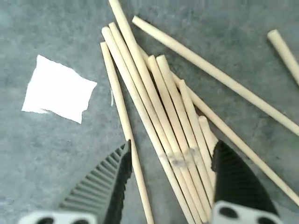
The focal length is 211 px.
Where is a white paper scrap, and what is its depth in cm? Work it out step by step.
Location: (58, 89)
Opposite edges: (29, 82), (88, 101)
Apparent span = √((88 - 29)² + (101 - 82)²) = 62 px
Actual span ≈ 3.7 cm
Depth = focal length × actual span / apparent span = 211 × 3.7 / 62 = 12.6 cm
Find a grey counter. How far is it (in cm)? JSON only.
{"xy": [47, 154], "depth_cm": 15.9}
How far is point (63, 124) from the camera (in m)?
0.15
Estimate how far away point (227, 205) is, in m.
0.08
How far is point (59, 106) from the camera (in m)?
0.14
